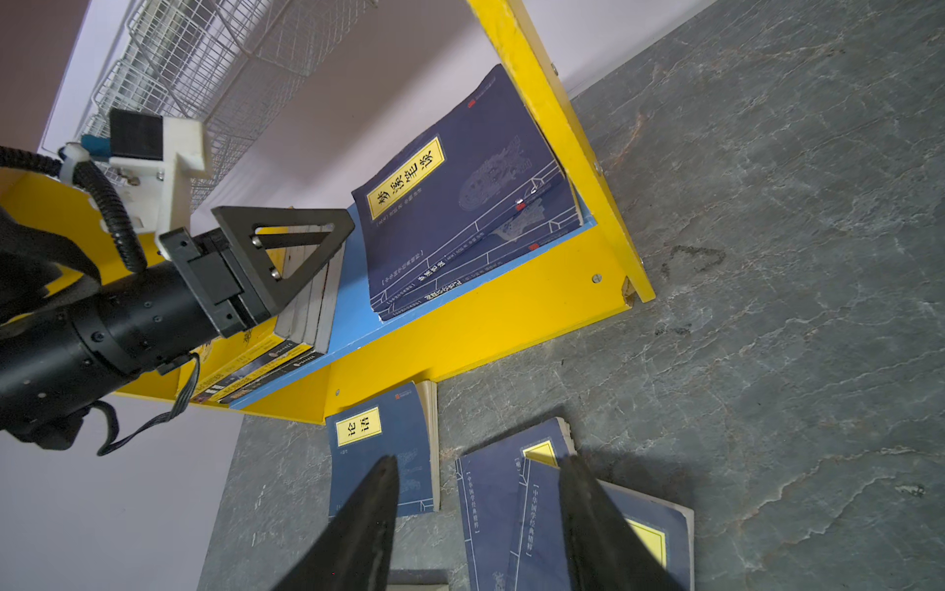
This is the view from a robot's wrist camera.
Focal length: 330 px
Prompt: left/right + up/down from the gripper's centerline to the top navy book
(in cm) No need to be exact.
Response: left 0, up 5

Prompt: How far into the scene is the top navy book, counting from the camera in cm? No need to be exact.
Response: 26

